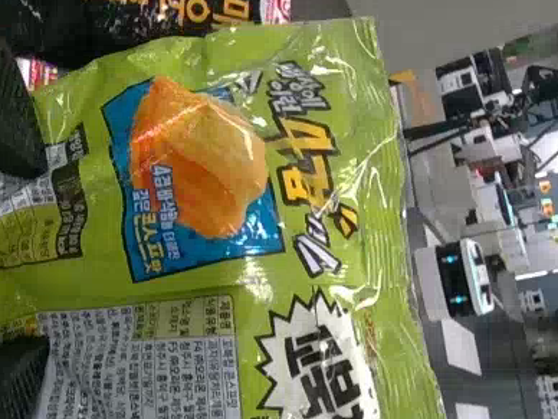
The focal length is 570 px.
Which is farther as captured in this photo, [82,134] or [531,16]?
[531,16]

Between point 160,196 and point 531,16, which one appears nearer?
point 160,196

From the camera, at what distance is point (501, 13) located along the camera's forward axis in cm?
199.2

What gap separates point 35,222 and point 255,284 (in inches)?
2.37

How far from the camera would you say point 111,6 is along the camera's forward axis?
0.197 m

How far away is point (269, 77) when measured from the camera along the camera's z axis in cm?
16.6

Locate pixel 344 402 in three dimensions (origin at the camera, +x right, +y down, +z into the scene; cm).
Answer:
(1.6, 4.8, 13.9)

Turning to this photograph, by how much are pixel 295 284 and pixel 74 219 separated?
0.059m

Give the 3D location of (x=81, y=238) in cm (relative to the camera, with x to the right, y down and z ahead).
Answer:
(-5.0, 0.7, 14.2)

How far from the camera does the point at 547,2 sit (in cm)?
194.3

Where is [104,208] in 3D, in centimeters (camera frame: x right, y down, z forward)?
(-4.4, 0.0, 14.2)

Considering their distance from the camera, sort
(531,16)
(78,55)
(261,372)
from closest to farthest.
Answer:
1. (261,372)
2. (78,55)
3. (531,16)

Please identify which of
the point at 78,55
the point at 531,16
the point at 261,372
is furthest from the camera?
the point at 531,16

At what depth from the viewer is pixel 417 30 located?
2.083 meters

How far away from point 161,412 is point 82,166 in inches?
2.63

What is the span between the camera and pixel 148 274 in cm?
14.1

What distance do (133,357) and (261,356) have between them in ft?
0.114

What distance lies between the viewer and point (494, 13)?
1.994 meters

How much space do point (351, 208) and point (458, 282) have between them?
3552mm

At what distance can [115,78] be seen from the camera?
0.519ft

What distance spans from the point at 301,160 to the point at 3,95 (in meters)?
0.075

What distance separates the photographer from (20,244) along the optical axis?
14.6 cm
